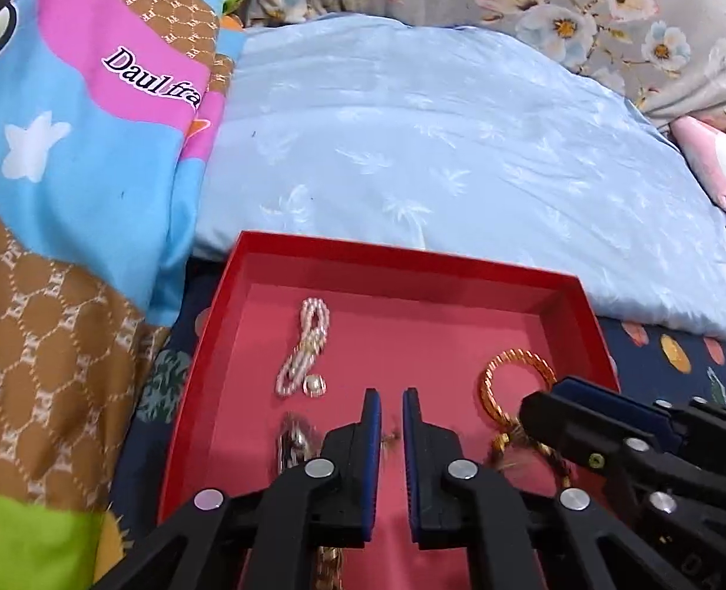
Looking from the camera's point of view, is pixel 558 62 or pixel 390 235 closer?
pixel 390 235

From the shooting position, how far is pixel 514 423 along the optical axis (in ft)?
0.666

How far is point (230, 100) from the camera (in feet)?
1.125

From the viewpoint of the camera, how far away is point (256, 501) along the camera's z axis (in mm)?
73

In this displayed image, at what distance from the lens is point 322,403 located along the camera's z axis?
0.203 meters

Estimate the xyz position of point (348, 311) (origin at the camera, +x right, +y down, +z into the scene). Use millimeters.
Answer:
(-10, 11, 246)

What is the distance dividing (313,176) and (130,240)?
0.148 meters

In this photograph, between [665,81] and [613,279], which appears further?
[665,81]

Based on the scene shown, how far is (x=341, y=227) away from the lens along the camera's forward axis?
0.794 feet

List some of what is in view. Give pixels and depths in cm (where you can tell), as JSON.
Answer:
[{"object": "gold bangle", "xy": [515, 387]}, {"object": "gold chain", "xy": [332, 587]}, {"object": "cartoon-print quilt", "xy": [38, 157]}, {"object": "red tray", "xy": [409, 263], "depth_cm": 23.2}, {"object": "pearl strand", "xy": [304, 347]}, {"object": "pale blue pillow", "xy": [450, 145], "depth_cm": 34.7}]

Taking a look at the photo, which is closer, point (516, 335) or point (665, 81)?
point (516, 335)

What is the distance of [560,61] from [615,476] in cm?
106.3

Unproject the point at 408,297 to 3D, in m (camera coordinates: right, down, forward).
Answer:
(0.032, 0.002, 0.256)

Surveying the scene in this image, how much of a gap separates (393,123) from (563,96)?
0.576 m

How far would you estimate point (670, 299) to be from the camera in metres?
0.265

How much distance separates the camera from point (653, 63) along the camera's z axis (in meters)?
0.608

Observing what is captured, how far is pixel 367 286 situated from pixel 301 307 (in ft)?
0.154

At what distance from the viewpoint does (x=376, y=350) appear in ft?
0.756
